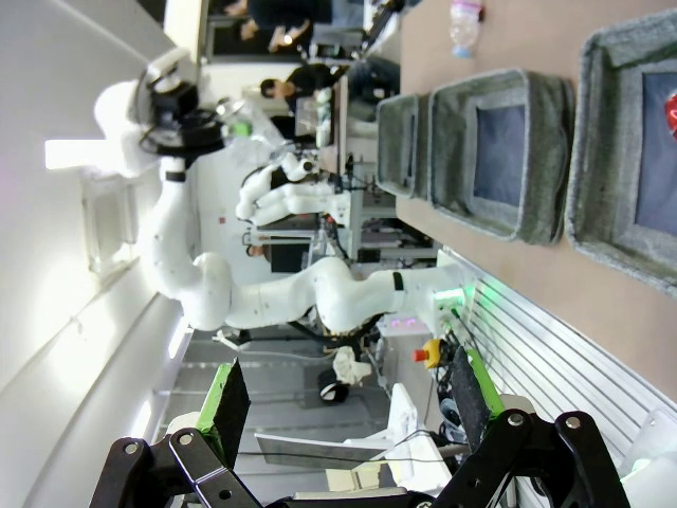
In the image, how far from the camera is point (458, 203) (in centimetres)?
68.6

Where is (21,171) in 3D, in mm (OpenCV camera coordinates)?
(-1759, -508, 1591)

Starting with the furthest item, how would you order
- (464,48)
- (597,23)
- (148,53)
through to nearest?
(148,53), (464,48), (597,23)

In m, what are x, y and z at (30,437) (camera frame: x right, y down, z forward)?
(-1.578, 0.896, 1.374)

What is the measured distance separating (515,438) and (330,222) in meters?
2.944

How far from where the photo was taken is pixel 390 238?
9.311ft

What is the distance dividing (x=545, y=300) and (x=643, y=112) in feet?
0.940

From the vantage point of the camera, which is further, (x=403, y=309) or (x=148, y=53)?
(x=148, y=53)

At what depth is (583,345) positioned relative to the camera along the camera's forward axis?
545mm

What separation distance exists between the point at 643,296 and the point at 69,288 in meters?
2.722

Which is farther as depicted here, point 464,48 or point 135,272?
point 135,272

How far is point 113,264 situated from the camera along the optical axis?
2.808 m

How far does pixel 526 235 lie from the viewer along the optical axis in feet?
1.416

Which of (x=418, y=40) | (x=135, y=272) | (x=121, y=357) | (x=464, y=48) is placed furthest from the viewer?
(x=135, y=272)

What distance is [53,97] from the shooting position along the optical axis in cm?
185.7

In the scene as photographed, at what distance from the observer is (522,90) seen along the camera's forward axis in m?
0.480

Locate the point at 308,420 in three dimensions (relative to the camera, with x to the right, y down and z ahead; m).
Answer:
(-0.297, 1.620, 3.761)

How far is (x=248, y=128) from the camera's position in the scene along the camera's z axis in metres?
0.542

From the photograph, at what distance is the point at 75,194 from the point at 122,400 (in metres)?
1.634

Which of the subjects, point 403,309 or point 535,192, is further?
point 403,309

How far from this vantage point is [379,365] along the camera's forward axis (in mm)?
4172

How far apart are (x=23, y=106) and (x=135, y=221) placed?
187.9 cm

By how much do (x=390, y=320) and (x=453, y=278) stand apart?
1933 mm
